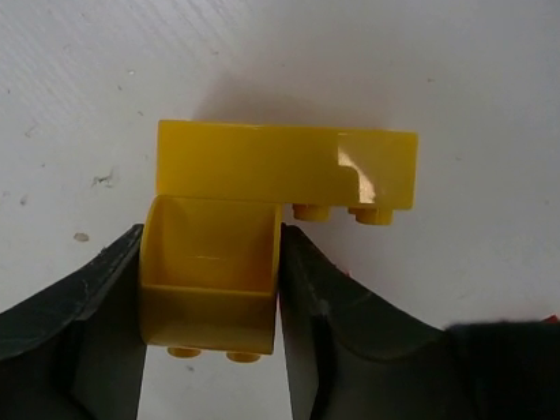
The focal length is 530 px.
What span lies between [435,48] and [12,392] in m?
0.13

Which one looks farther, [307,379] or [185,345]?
[185,345]

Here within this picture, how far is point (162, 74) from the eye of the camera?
0.517 feet

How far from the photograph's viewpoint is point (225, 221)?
13.2cm

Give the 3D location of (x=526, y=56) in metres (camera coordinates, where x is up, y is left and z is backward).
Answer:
(0.041, -0.066, -0.145)

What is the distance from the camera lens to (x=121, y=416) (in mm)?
111

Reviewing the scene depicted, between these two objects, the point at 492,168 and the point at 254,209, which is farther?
the point at 492,168

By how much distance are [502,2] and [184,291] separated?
108mm

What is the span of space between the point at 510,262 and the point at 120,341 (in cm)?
12.6

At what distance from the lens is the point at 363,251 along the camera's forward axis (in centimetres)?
18.1

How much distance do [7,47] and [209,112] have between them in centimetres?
6.7

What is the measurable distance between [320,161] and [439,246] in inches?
2.60

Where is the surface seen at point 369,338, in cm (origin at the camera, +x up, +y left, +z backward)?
(-1.7, -1.2, -7.4)

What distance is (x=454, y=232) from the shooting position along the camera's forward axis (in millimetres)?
174

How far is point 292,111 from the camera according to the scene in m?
0.16

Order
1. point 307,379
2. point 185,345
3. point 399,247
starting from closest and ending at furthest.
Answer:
point 307,379
point 185,345
point 399,247

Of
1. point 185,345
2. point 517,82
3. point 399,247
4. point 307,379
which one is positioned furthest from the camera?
point 399,247

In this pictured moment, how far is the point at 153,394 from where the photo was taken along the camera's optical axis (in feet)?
0.75

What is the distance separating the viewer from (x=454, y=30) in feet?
0.47

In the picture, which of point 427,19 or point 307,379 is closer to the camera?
point 307,379

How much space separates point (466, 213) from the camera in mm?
170

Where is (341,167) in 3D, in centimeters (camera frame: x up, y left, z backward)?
(1.1, -1.5, -13.1)
